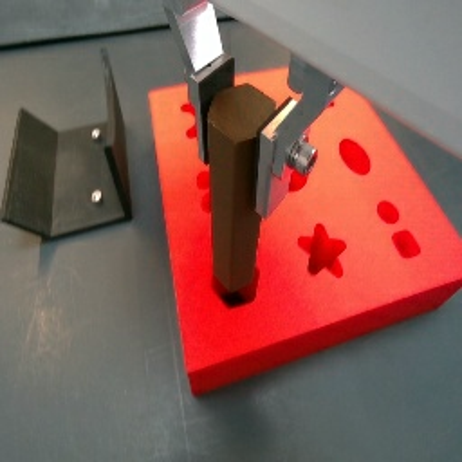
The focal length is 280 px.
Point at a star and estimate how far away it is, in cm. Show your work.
Pixel: (325, 253)
Endpoints: (301, 247), (342, 252)
Apparent size = sqrt((342 - 301)**2 + (252 - 247)**2) = 41 px
Real size ~ 3.3 cm
Distance = focal length * real size / apparent size = 280 * 3.3 / 41 = 22.5 cm
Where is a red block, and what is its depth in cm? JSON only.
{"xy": [361, 246], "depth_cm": 21.9}
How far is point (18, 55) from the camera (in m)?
0.408
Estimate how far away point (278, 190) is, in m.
0.134
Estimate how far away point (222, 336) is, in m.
0.184
